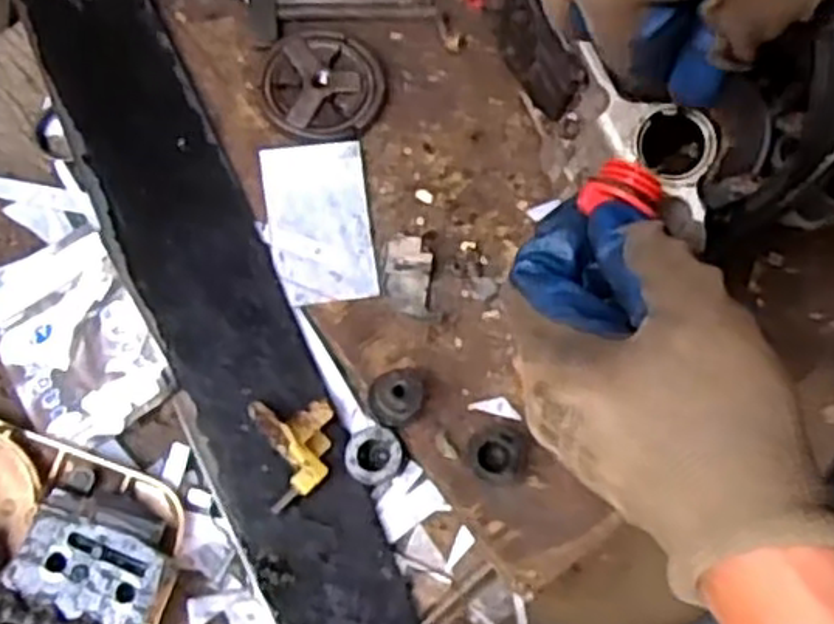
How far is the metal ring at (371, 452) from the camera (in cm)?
44.0
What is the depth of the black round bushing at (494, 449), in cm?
43.5
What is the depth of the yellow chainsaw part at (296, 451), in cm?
43.4
